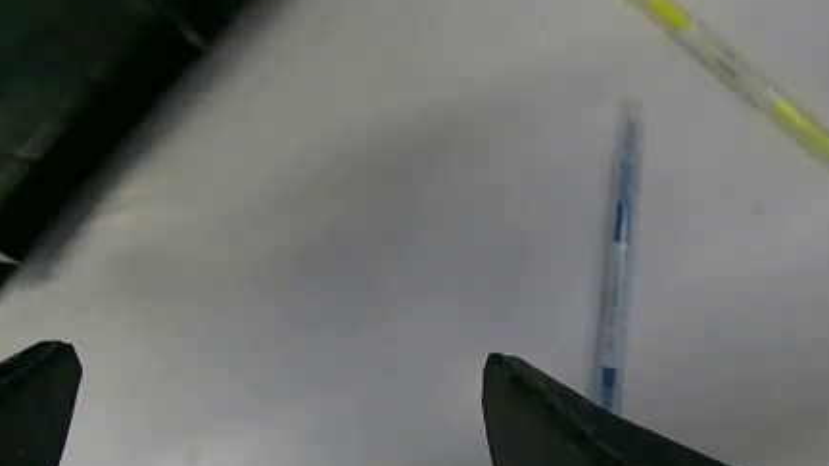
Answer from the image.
[request] What's the z-distance of the blue pen at (x=622, y=223) from the camera? In centimetres, please. Spell it out.
[reply] twenty-nine centimetres
[request] Test item: indicate whether the blue pen at (x=622, y=223) is located left or right of the gripper.
[reply] right
